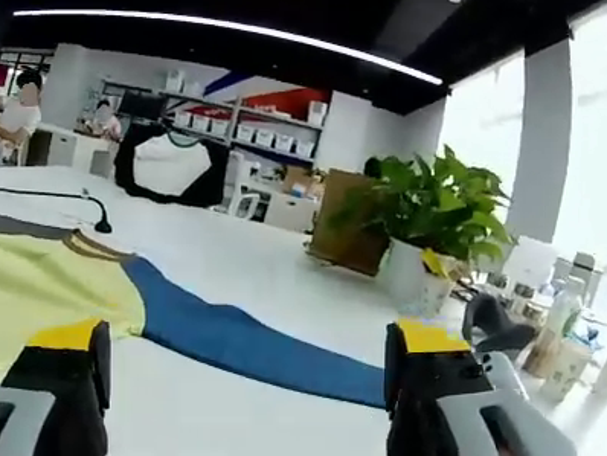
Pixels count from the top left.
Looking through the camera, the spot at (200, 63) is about 16.3 feet away.
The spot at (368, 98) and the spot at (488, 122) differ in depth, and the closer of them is the spot at (488, 122).
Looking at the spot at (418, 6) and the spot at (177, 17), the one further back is the spot at (177, 17).
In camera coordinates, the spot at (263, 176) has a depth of 11.4 feet.
